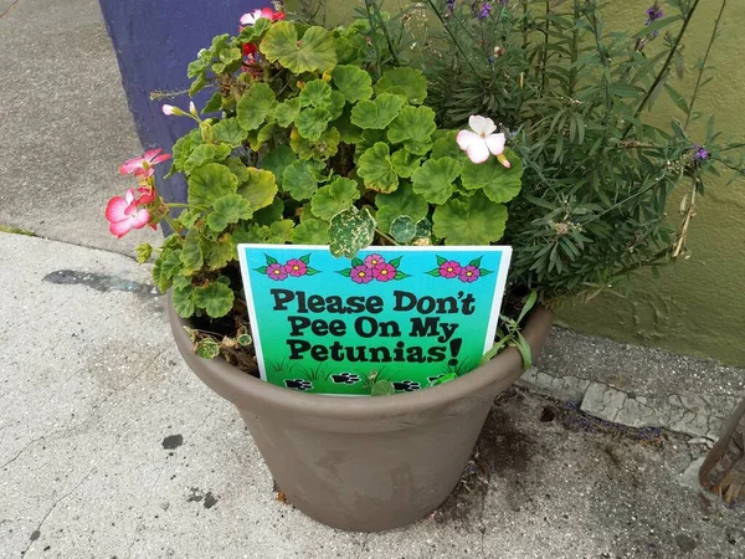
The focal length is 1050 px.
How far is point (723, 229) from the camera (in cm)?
140.1
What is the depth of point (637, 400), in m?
1.508
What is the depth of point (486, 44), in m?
1.135
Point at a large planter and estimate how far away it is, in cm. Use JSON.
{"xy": [366, 435], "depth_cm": 114.2}
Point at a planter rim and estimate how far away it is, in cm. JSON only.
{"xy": [361, 404], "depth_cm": 107.3}
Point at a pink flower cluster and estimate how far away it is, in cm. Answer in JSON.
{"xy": [133, 199], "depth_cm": 112.9}
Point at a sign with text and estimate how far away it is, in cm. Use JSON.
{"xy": [370, 314], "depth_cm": 109.2}
